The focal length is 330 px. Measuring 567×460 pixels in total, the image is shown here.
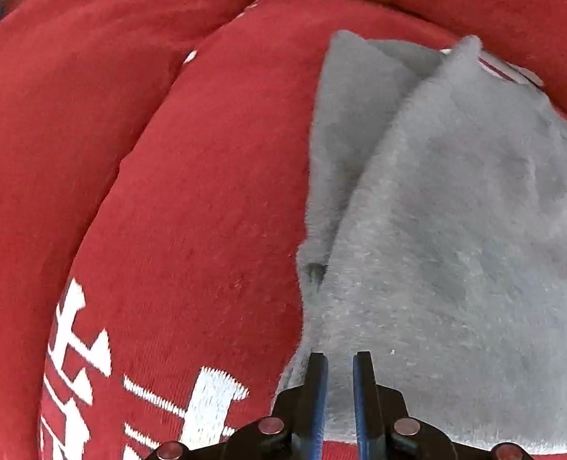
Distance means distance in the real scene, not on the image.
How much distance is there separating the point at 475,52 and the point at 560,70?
8.8 cm

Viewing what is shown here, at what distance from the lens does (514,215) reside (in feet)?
0.52

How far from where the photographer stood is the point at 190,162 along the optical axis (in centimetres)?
19.1

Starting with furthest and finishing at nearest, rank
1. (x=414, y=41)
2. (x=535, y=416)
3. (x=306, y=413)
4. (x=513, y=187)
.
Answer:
(x=414, y=41)
(x=513, y=187)
(x=535, y=416)
(x=306, y=413)

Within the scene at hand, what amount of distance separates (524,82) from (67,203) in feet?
1.28

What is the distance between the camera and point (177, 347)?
155mm

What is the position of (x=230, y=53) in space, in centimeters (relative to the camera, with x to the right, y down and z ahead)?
(-4.5, -13.5, 22.2)

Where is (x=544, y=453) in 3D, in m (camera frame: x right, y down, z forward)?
(0.153, 0.131, 0.113)

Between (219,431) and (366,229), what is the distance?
12.4cm

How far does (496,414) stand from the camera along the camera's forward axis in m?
0.13

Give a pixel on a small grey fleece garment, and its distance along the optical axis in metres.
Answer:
[472, 245], 0.148 metres

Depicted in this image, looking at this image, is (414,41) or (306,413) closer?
(306,413)

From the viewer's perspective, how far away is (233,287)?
0.16 m

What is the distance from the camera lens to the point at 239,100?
8.02 inches

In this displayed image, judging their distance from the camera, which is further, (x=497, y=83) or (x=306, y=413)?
(x=497, y=83)

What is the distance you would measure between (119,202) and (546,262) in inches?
10.66

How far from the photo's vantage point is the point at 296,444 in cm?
6.9

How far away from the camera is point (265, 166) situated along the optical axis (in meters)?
0.18
